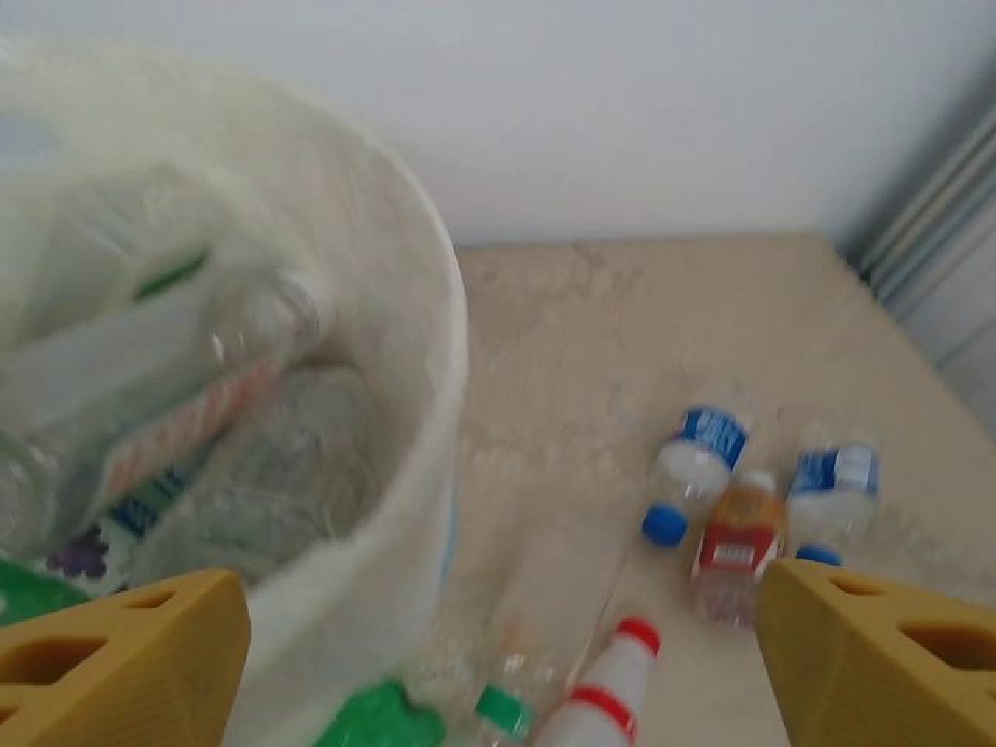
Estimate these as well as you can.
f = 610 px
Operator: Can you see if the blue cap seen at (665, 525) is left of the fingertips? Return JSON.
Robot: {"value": false}
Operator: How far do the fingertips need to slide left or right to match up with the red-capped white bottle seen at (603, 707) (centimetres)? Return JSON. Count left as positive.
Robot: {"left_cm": -6.3}
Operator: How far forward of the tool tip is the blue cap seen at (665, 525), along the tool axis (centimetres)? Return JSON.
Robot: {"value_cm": 28.2}
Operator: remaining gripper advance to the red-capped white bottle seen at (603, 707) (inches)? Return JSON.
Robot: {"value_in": 6.4}
